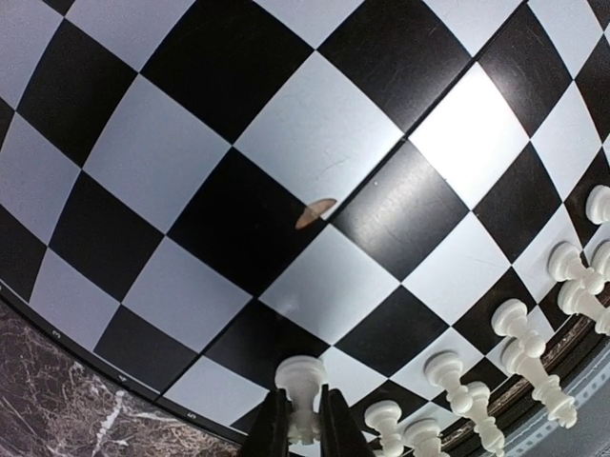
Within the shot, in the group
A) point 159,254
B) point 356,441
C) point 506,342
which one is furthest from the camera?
point 506,342

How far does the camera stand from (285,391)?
8.7 cm

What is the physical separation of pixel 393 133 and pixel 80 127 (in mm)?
85

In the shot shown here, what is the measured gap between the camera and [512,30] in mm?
70

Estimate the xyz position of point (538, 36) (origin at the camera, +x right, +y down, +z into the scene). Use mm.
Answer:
(75, -60, 70)

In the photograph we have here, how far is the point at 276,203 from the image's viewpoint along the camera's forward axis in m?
0.086

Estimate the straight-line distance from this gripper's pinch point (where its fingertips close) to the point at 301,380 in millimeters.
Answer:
8

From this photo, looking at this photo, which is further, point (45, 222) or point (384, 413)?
point (384, 413)

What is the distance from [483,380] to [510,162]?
100 millimetres

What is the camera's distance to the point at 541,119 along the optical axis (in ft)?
0.264

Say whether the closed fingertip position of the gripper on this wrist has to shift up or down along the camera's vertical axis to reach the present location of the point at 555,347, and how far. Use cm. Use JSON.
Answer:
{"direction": "down", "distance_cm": 1.9}

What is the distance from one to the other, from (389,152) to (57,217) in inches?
3.91

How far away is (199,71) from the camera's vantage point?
71 mm

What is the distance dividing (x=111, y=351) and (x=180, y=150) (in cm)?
8.0

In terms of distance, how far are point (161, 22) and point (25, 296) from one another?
10.6 cm

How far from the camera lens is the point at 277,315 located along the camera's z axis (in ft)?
0.326

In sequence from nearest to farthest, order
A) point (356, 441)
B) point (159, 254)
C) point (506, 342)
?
point (356, 441) < point (159, 254) < point (506, 342)

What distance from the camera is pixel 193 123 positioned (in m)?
0.076

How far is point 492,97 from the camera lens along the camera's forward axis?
0.078 m

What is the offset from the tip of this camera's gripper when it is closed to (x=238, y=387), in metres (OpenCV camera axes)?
(-0.024, 0.005, 0.019)

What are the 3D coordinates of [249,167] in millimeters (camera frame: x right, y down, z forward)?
(-12, -16, 82)

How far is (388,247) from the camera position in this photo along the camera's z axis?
0.093 metres

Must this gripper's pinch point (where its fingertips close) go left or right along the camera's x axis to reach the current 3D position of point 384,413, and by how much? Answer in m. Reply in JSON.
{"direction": "right", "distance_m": 0.034}

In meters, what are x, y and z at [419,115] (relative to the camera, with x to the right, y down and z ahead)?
(0.033, -0.030, 0.079)

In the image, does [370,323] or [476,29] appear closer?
[476,29]

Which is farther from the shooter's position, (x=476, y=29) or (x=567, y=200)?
(x=567, y=200)

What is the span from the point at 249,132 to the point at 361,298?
59 millimetres
